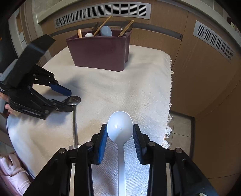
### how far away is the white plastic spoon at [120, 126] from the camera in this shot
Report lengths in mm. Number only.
115

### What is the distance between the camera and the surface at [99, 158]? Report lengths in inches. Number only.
2.6

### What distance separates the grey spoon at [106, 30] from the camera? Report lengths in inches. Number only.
8.2

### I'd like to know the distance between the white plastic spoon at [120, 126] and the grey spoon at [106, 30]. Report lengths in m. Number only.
0.258

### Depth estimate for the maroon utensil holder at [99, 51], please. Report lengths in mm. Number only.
211

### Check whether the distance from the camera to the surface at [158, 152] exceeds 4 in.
No

